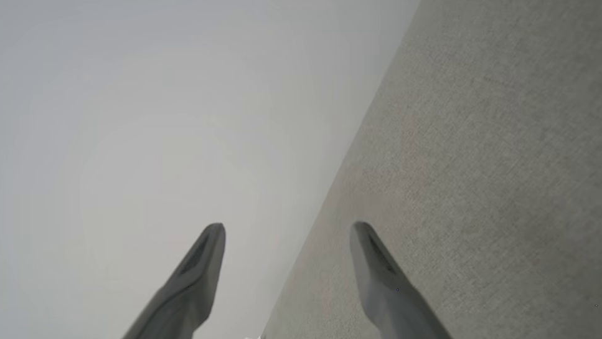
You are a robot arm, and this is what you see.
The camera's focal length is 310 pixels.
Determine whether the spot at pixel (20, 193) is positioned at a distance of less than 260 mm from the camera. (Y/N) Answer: N
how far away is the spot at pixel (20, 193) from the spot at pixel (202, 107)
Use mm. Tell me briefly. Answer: Around 430 mm.
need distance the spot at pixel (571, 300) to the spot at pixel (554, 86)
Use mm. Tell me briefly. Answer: 102 mm
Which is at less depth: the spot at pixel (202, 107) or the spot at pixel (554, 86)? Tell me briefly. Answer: Closer: the spot at pixel (554, 86)
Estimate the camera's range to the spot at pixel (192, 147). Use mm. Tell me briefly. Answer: Approximately 562 mm.
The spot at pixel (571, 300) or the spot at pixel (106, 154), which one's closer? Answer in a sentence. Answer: It looks like the spot at pixel (571, 300) is nearer.
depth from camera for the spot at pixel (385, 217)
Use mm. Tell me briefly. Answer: 272 mm, roughly.
